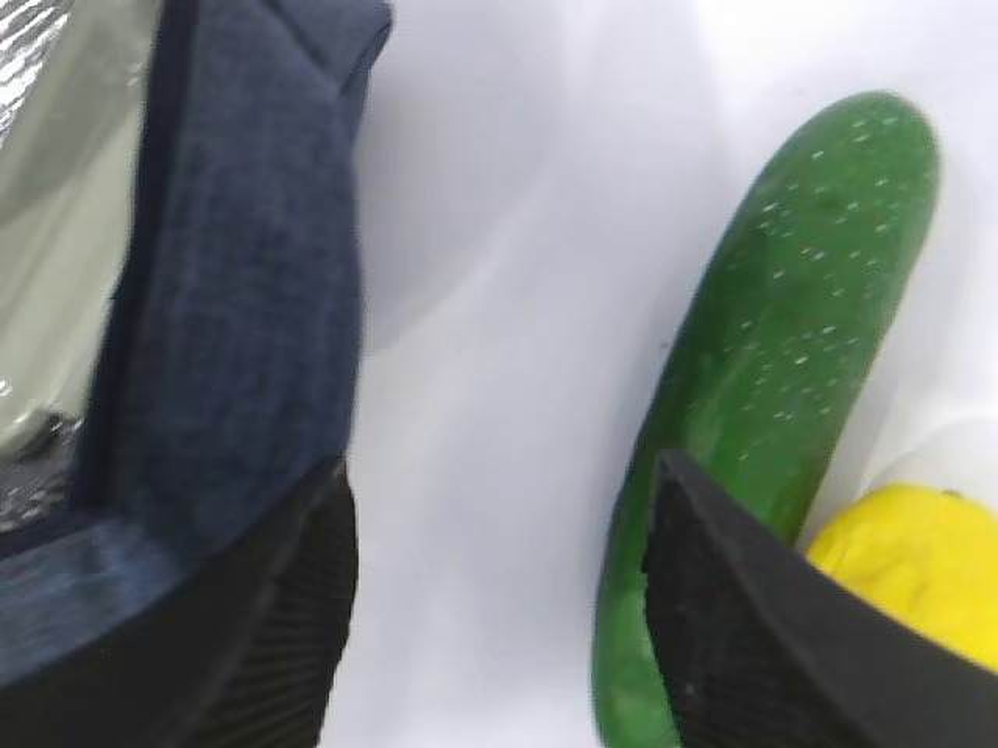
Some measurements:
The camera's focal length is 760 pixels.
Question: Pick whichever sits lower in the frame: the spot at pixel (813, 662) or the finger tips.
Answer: the spot at pixel (813, 662)

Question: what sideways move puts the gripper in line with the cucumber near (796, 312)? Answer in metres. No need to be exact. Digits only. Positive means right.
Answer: 0.07

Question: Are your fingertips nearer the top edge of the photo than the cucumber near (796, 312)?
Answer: no

